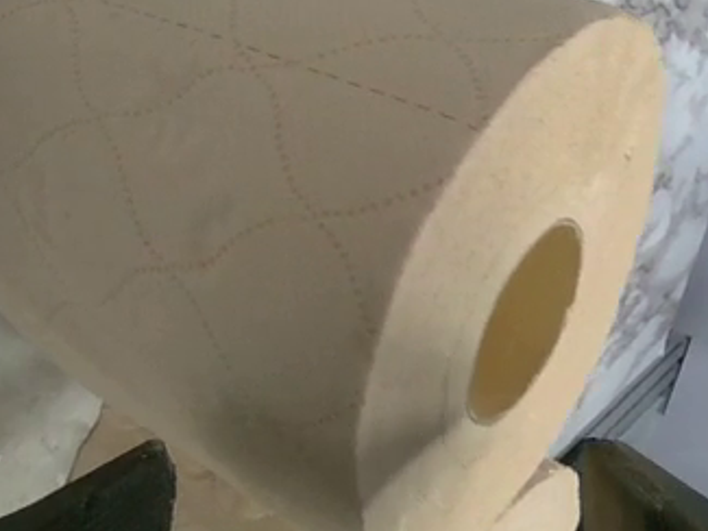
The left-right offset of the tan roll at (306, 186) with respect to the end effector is 0.3 inches to the left.
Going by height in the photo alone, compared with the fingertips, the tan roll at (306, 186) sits higher.
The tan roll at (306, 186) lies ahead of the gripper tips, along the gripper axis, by 0.4 inches.
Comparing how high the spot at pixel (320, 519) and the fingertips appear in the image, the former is lower.
